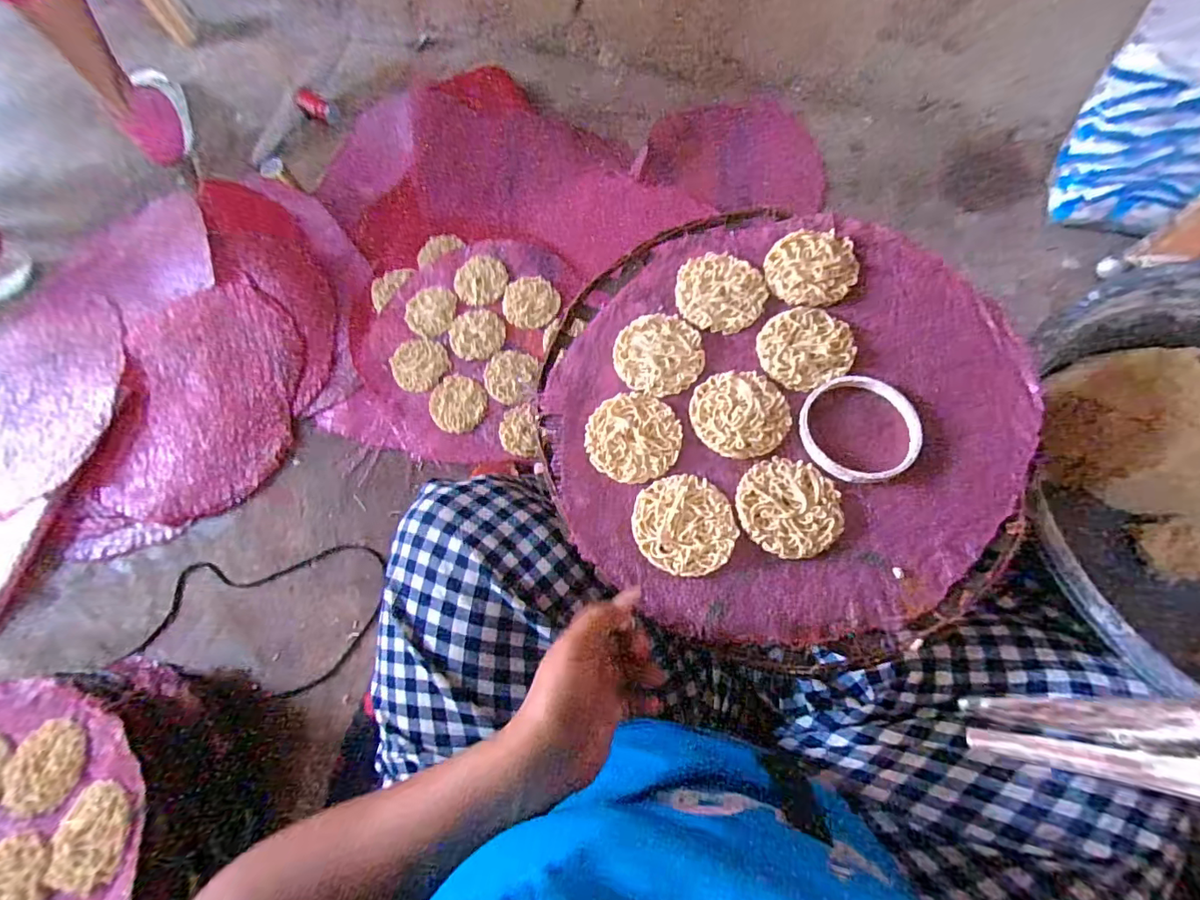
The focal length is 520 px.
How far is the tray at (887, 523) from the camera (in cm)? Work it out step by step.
Endpoints: (540, 433), (1037, 433)
Real size ≈ 40.8 cm
Size in pixels = 1037 - 540 = 497 px
Distance = focal length · real size / size in pixels = 520 · 40.8 / 497 = 42.7 cm
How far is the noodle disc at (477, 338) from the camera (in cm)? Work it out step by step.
Endpoints: (448, 334), (506, 334)
Real size ≈ 8.0 cm
Size in pixels = 506 - 448 = 58 px
Distance = focal length · real size / size in pixels = 520 · 8.0 / 58 = 71.7 cm
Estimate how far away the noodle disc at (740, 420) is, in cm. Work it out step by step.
Endpoints: (689, 417), (792, 417)
Real size ≈ 8.4 cm
Size in pixels = 792 - 689 = 103 px
Distance = focal length · real size / size in pixels = 520 · 8.4 / 103 = 42.4 cm
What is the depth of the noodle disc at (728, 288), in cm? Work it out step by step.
Endpoints: (675, 293), (769, 293)
Real size ≈ 8.5 cm
Size in pixels = 769 - 675 = 94 px
Distance = focal length · real size / size in pixels = 520 · 8.5 / 94 = 47.0 cm
